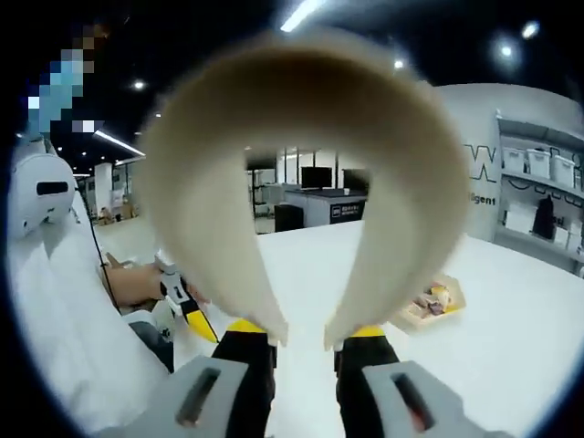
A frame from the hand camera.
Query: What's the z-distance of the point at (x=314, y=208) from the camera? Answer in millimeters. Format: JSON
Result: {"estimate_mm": 2638}
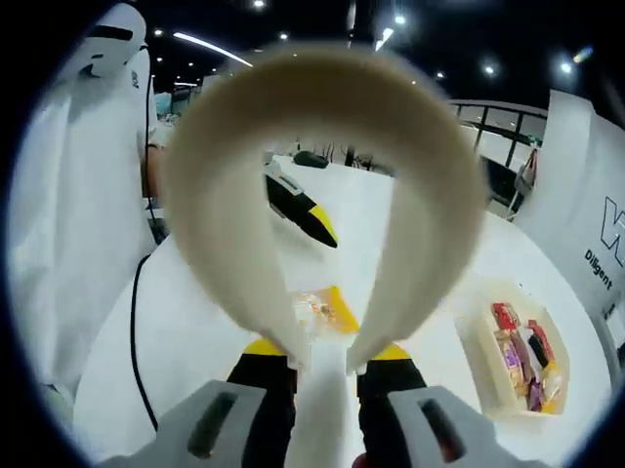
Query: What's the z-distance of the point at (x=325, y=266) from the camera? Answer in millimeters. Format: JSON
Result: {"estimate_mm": 219}
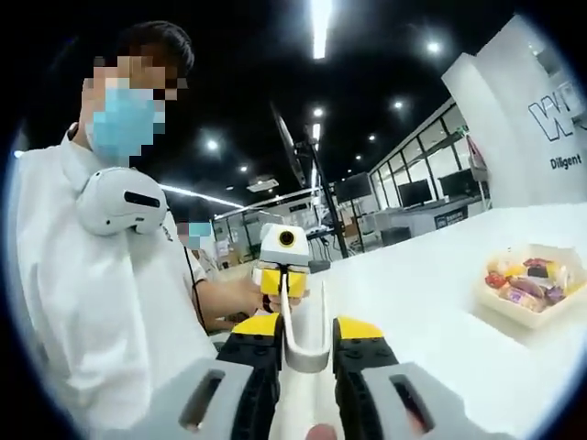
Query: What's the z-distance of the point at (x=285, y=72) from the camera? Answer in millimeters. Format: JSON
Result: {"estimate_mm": 1859}
